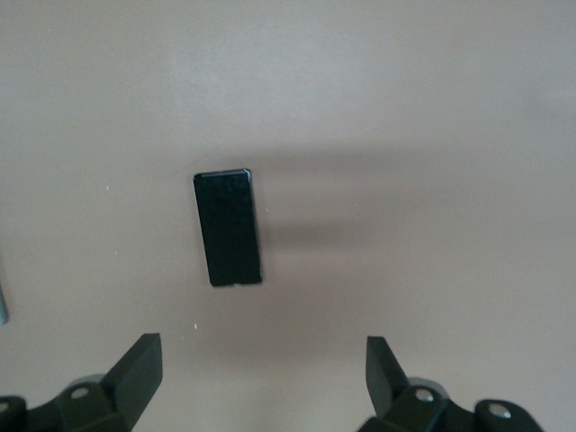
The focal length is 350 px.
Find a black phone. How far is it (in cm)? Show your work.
Pixel: (225, 200)
Opposite edges: (222, 172), (233, 285)
Size in the image = √((233 − 222)² + (285 − 172)²) = 114 px
Real size ≈ 15.6 cm
Depth = focal length × real size ÷ size in the image = 350 × 15.6 ÷ 114 = 47.9 cm
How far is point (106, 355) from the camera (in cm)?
51.6
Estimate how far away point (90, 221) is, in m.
0.458
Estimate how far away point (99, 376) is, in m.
0.522
